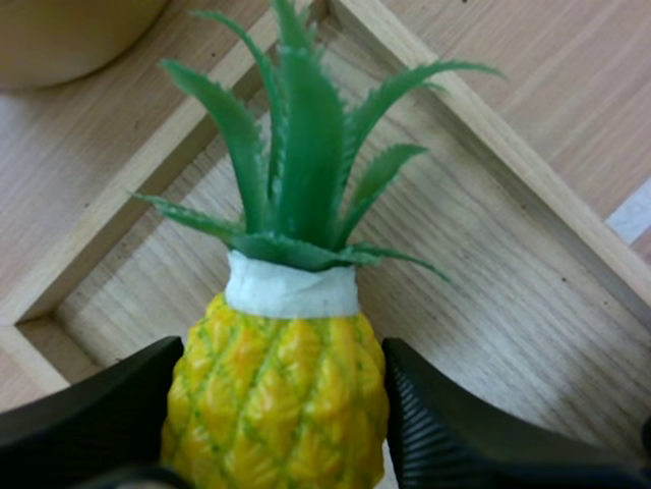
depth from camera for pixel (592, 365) Approx. 12.8 centimeters
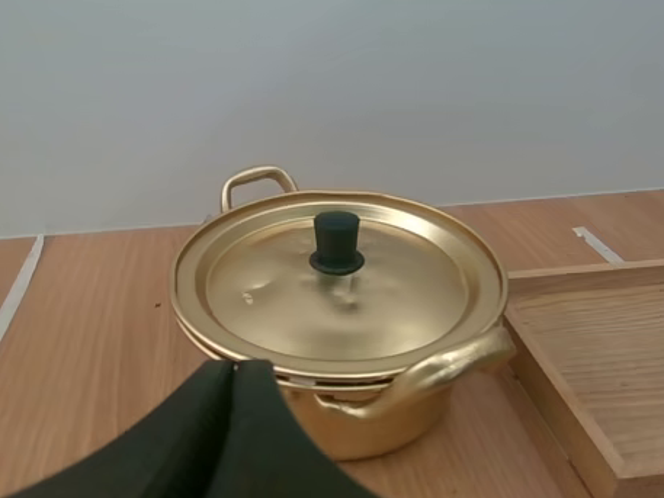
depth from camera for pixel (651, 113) Approx. 50.9 centimeters
